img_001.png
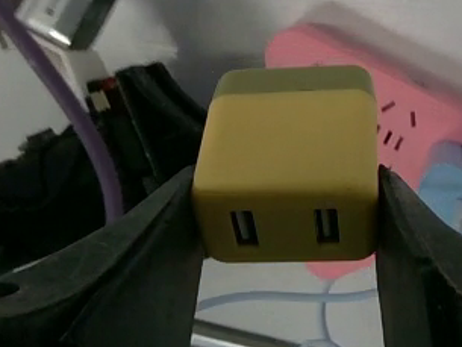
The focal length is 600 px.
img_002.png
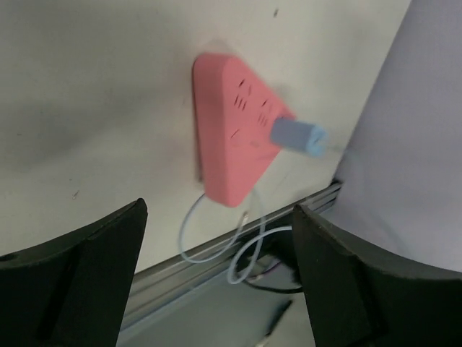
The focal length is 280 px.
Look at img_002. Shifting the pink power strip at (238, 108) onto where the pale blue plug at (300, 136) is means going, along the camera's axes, 2 in right, 1 in down and 1 in forward.
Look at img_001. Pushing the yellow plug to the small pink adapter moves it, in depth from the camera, farther
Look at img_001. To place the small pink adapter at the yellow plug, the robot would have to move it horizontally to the left in the image.
